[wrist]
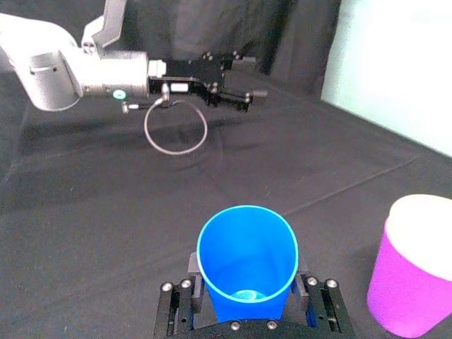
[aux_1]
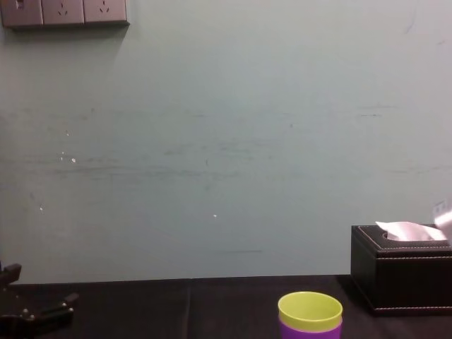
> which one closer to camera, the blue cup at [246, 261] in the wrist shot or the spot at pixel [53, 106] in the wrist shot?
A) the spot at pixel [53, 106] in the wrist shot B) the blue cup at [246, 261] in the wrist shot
B
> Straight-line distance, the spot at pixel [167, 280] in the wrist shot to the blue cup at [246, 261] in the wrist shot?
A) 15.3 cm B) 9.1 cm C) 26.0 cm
B
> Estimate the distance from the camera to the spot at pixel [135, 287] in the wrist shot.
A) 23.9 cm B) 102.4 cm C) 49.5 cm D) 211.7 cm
A
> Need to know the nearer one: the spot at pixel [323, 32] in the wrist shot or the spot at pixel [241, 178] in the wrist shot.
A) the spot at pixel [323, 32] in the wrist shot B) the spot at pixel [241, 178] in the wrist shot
B
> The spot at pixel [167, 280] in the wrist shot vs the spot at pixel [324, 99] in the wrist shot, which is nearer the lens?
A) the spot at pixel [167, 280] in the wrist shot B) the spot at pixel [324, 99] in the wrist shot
A
